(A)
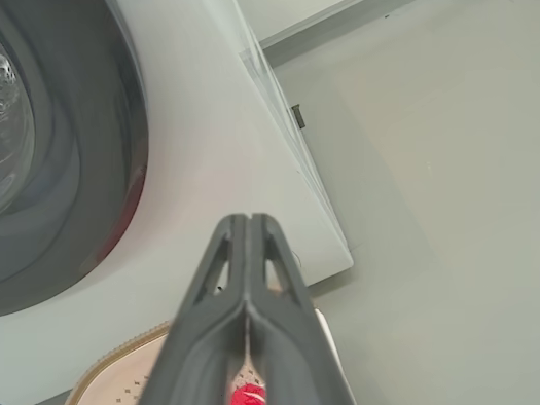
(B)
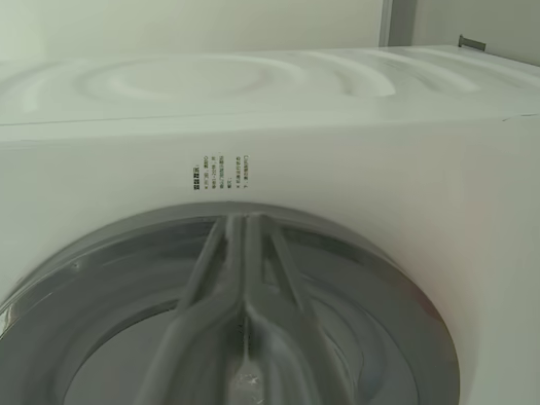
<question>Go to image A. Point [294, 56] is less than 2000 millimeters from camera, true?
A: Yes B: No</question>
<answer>A</answer>
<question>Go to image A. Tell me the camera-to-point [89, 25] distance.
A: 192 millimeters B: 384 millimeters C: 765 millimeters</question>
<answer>B</answer>
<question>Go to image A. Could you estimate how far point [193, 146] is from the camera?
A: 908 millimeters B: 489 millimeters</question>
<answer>B</answer>
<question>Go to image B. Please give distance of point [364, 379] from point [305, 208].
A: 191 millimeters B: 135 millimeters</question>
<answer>A</answer>
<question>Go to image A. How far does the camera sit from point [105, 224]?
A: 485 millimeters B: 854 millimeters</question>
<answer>A</answer>
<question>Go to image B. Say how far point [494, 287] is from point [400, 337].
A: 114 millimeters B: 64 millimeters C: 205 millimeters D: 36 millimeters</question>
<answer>A</answer>
